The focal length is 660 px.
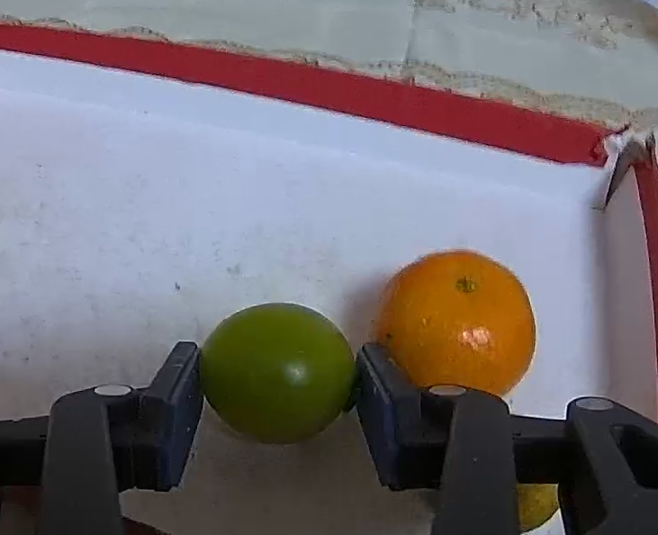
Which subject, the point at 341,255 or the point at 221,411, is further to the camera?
the point at 341,255

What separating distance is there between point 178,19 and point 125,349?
0.26 metres

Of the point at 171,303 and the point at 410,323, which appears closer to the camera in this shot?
the point at 410,323

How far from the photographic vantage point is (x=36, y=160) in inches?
9.78

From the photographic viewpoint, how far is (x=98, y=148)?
25.8cm

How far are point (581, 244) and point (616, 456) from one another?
0.17 m

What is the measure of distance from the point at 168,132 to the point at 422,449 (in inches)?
8.25

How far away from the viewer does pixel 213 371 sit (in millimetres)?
129

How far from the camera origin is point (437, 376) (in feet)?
0.52

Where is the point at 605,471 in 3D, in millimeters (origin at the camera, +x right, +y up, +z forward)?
(33, -25, 73)

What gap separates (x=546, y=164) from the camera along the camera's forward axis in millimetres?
251

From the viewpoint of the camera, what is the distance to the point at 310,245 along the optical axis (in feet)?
0.75

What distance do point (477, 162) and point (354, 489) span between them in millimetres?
146

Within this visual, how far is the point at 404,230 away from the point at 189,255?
0.247ft

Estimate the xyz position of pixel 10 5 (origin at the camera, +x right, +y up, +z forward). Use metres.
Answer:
(-0.211, 0.171, 0.387)

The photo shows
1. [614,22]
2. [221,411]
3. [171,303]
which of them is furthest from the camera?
[614,22]

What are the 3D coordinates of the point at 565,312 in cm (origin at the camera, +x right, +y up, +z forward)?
(7.7, -1.6, 21.1)

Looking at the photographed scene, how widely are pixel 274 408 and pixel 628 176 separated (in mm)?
177

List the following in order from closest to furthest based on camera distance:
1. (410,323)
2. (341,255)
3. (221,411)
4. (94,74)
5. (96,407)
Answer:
(96,407) < (221,411) < (410,323) < (341,255) < (94,74)

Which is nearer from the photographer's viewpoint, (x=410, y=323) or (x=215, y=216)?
(x=410, y=323)

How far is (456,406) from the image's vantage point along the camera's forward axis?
0.310ft

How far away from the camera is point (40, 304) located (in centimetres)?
19.3

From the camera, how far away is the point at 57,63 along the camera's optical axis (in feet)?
0.92
